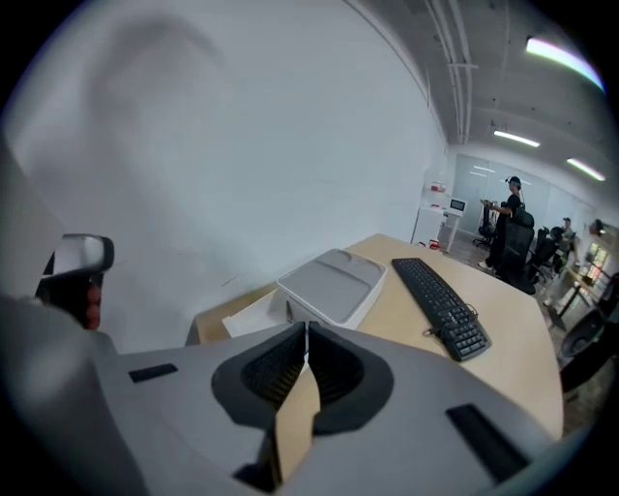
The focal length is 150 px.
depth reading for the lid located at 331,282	13 in
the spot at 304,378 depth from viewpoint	9 in
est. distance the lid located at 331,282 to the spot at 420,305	11 in
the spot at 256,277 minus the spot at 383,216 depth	-17 in
